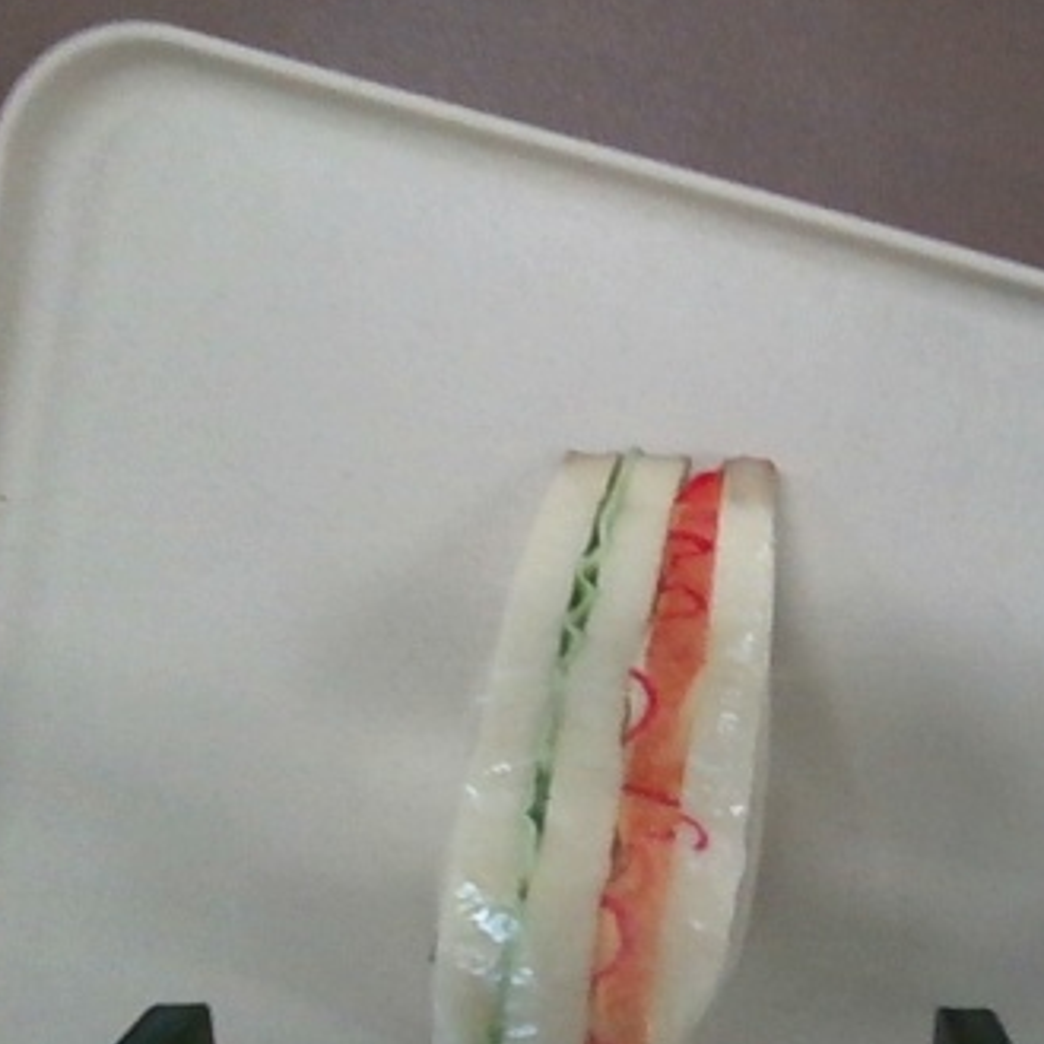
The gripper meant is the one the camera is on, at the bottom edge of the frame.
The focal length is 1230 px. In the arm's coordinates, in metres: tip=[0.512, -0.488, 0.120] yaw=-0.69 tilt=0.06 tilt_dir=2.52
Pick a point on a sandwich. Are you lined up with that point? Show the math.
Sandwich: pixel (601, 852)
Going straight down, the gripper lands at: (617, 893)
Gap right in the image ~ -0.003 m
Gap up in the image ~ 0.007 m
Image right, in the arm's axes = (cos(yaw), sin(yaw)) = (cos(-0.69), sin(-0.69)) = (0.771, -0.637)
Image up, in the arm's axes = (-sin(yaw), cos(yaw)) = (0.637, 0.771)
Move = gap right * image right + gap up * image up = -0.003 * (0.771, -0.637) + 0.007 * (0.637, 0.771) = (0.002, 0.007) m
New position = tip + move = (0.512, -0.488) + (0.002, 0.007) = (0.514, -0.481) m
Distance to move = sqrt(0.002**2 + 0.007**2) = 0.007 m
Lined up (within 0.02 m)? 0.007 < 0.02, so yes
